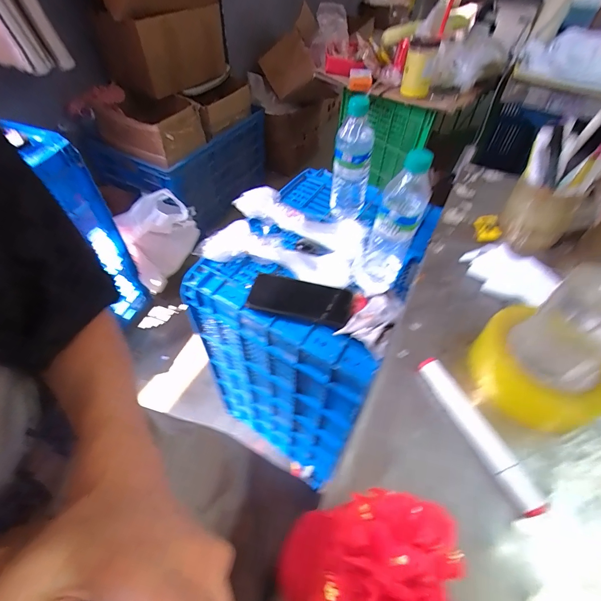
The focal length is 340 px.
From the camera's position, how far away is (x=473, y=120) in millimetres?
1709

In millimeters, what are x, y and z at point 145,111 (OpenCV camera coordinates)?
(-654, -795, 1422)

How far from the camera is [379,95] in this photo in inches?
43.11

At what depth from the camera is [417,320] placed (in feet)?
1.36

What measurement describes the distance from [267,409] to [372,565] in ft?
2.14

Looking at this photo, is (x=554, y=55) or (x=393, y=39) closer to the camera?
(x=554, y=55)

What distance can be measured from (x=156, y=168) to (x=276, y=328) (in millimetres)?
1121

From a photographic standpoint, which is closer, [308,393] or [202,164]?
[308,393]

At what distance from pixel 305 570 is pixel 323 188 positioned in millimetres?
712

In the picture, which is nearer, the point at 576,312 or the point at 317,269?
the point at 576,312

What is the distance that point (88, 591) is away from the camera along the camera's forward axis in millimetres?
138

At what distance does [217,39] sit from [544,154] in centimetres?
153.0

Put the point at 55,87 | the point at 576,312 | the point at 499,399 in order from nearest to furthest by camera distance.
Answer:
the point at 576,312 → the point at 499,399 → the point at 55,87

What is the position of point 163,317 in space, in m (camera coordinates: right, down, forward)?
(-0.555, 0.070, 1.367)

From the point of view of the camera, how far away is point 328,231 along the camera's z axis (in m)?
0.63

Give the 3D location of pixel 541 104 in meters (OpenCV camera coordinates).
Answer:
(0.636, -0.518, 0.892)

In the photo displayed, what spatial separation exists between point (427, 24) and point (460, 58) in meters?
0.14

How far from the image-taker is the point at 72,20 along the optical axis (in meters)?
1.24

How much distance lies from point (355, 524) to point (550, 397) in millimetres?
224

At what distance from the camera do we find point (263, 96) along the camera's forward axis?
175.9cm

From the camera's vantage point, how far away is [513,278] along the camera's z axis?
430 millimetres

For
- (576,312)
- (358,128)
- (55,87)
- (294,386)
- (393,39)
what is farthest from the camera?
(55,87)

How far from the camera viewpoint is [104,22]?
121.2 cm
